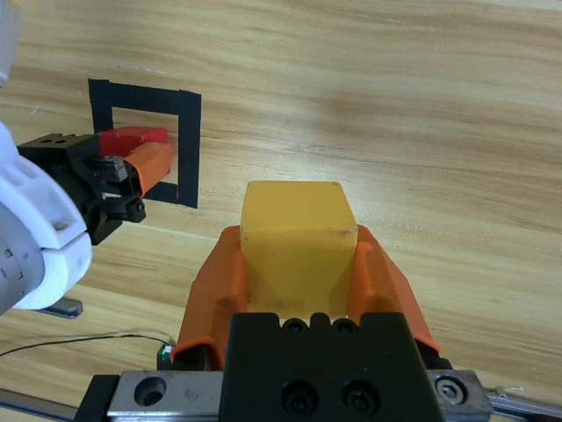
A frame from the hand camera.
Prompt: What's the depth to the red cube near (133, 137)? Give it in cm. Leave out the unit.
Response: 26.6

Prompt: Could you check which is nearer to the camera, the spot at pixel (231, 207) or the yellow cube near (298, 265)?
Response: yellow cube near (298, 265)

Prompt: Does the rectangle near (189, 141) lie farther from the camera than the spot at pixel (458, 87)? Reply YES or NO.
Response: YES

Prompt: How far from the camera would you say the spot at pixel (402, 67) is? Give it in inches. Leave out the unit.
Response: 9.8

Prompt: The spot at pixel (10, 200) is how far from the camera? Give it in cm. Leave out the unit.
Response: 15.3

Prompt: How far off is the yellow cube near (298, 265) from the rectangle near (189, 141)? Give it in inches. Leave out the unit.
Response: 8.3

